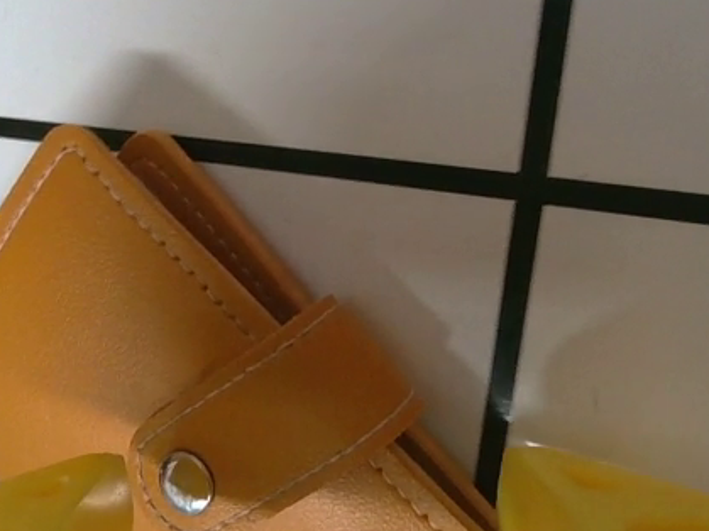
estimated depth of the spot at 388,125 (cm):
10
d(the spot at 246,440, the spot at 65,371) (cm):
4
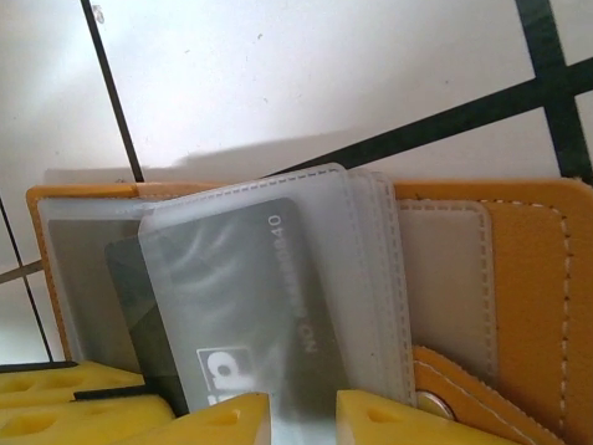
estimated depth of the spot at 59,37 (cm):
14
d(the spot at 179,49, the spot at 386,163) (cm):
6
